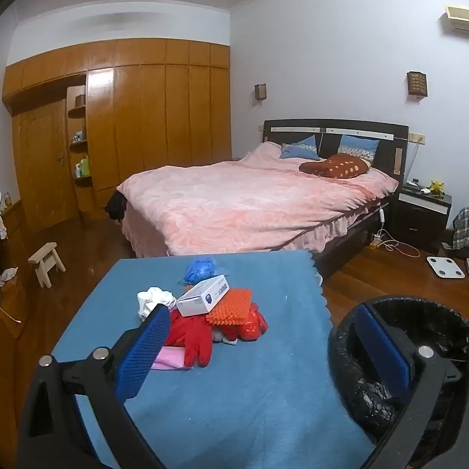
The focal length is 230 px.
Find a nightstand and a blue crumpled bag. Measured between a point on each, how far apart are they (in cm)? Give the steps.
Nightstand: at (423, 212), depth ≈ 152.4 cm
Blue crumpled bag: at (199, 270), depth ≈ 53.0 cm
Offset across the image ≈ 149.2 cm
Depth offset = 152.4 - 53.0 = 99.4 cm
Total distance = √(offset across the image² + depth offset²) = √(149.2² + 99.4²) = 179.3 cm
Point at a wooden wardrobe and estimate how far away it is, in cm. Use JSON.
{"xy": [132, 116], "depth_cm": 238.2}
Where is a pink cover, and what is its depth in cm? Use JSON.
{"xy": [248, 201], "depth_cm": 103.2}
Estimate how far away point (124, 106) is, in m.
2.235
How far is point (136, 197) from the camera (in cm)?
120.6
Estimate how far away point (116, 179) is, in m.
2.559
